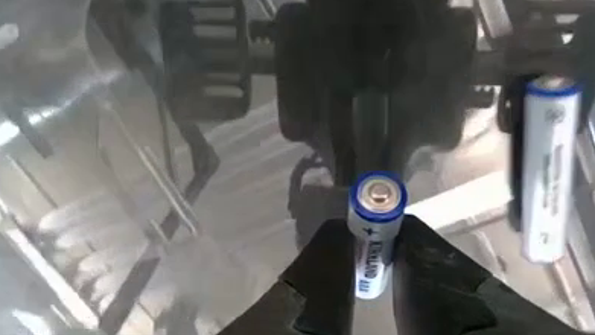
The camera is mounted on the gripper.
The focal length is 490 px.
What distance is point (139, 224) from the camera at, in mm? 134mm
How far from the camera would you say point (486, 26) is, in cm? 9.9cm
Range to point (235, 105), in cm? 11.5cm
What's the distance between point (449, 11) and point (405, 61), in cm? 1.3cm
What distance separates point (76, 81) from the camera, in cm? 11.7cm
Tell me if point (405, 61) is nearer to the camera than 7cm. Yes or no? no
